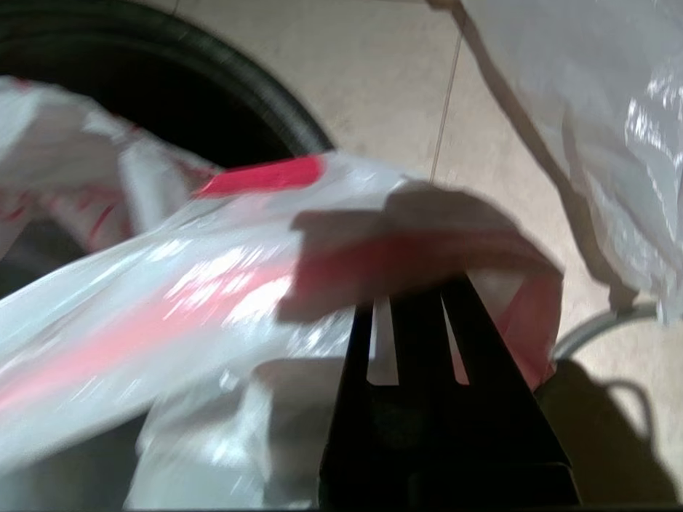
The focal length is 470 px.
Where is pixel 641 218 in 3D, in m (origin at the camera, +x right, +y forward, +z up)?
(0.182, 0.271, 0.023)

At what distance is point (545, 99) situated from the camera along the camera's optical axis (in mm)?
321

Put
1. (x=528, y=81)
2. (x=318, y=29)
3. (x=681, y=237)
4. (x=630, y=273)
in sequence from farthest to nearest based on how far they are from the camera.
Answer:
(x=318, y=29)
(x=528, y=81)
(x=630, y=273)
(x=681, y=237)

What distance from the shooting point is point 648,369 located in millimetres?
364

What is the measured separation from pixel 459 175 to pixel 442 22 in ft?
0.499

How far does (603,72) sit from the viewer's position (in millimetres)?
280

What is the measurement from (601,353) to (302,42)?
15.86 inches

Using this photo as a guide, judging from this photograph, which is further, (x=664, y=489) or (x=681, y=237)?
(x=664, y=489)

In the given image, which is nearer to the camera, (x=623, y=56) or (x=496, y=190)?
(x=623, y=56)

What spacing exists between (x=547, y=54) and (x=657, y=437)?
1.015ft

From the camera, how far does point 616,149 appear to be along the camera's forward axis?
0.274 m

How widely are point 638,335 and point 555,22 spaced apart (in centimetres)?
25.3

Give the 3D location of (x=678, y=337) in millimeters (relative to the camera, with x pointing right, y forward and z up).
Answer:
(275, 361, -67)

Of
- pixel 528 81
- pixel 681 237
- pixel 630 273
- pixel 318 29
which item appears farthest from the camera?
pixel 318 29

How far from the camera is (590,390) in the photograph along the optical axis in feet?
1.221

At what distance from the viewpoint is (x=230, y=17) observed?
49.6 cm

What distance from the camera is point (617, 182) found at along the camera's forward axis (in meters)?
0.282

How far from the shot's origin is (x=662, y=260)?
269 mm

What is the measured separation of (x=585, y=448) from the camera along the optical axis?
1.205 feet

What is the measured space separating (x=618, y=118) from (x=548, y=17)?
3.79 inches

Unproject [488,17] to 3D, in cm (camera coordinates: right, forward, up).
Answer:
(11.4, 35.7, 18.6)

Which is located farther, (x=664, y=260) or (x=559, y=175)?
(x=559, y=175)

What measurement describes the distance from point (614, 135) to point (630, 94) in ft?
0.081
